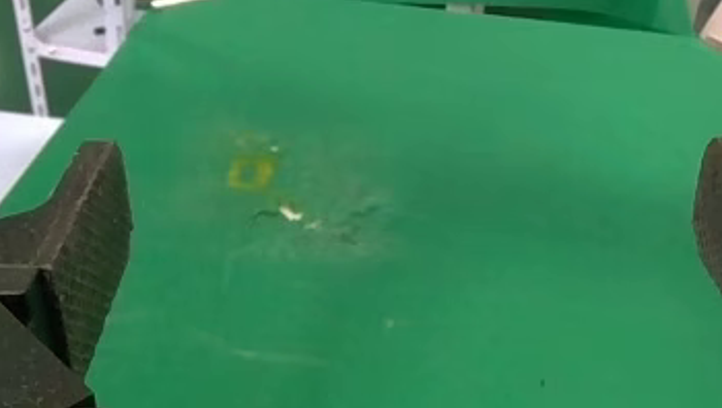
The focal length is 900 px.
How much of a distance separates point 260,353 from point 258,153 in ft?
0.584

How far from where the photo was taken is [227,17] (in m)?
0.776

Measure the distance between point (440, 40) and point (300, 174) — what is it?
221mm

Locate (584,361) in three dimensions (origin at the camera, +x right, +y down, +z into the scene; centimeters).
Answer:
(12.5, 8.7, 51.8)

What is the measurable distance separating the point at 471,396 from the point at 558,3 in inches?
33.37

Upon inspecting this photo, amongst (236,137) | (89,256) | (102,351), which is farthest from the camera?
(236,137)

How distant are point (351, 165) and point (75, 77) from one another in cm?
139.1

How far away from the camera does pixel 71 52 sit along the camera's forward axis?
141.0cm

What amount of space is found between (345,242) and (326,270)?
2.8 cm

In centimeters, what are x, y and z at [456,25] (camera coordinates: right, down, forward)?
(8.5, -16.0, 79.3)

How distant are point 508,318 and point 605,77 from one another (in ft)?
0.944

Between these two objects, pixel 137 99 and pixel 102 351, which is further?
pixel 137 99

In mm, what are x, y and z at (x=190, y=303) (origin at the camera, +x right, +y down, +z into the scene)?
(-99, 57, 527)

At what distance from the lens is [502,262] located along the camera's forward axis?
0.571m

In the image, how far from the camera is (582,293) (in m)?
0.556

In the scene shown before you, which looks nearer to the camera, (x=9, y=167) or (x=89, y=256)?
(x=89, y=256)

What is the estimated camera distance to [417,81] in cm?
71.9

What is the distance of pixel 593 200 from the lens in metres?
0.622

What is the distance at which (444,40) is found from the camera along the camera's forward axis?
30.37 inches

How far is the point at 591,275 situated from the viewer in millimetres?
568

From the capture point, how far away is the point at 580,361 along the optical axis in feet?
1.699

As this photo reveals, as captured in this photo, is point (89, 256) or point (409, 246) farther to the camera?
point (409, 246)

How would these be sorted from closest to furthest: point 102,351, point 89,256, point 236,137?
point 89,256 < point 102,351 < point 236,137
